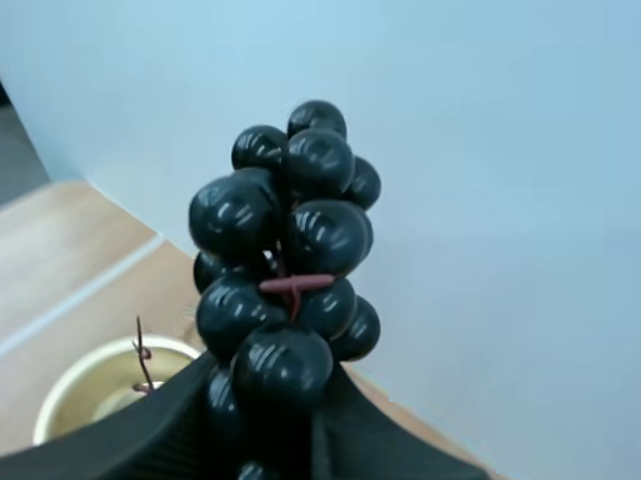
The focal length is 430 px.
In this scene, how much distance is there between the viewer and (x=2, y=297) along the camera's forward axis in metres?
0.538

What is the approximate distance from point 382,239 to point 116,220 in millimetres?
458

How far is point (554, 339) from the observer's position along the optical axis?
1.052ft

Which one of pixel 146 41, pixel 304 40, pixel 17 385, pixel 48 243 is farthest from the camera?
pixel 48 243

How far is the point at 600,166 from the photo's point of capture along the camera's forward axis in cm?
23.9

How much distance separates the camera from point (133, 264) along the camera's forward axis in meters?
0.599

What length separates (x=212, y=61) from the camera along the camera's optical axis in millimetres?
378

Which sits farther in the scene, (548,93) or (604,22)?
(548,93)

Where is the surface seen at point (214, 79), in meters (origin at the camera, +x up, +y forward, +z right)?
(0.144, 0.389, -0.095)

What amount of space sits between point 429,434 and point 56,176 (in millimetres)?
769

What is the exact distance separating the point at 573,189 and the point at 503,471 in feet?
1.115

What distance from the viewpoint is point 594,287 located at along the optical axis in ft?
0.917

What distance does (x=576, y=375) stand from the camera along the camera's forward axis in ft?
1.071

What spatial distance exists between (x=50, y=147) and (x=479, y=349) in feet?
2.428

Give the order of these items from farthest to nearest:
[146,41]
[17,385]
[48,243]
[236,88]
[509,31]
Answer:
[48,243]
[17,385]
[146,41]
[236,88]
[509,31]

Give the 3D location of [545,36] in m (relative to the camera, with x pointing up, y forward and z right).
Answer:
(0.104, 0.221, 0.115)

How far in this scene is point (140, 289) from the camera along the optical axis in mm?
571

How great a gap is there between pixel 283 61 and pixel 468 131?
0.151m

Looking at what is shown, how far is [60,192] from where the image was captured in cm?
67.9

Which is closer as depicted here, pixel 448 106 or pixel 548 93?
pixel 548 93

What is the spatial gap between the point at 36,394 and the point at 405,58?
1.630 feet

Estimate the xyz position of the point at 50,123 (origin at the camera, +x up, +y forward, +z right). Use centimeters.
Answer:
(18.2, 67.1, -42.1)

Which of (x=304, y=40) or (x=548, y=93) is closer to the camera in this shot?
(x=548, y=93)
